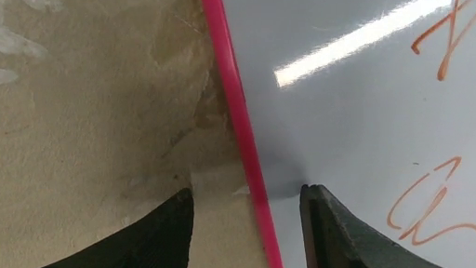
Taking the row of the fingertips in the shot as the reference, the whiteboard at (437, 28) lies above it.
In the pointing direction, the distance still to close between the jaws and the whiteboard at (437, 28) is 36 mm.
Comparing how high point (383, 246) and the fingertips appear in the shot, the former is lower.
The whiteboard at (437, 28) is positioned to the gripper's right.
